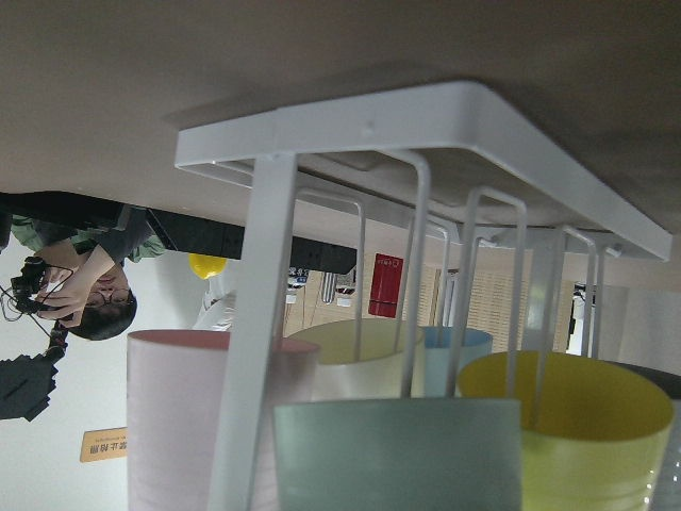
distance camera to the surface at (x=453, y=92) (cm) ... 11
the surface at (x=270, y=430) z-depth (cm) ... 17
estimated depth of the surface at (x=397, y=488) (cm) ... 11
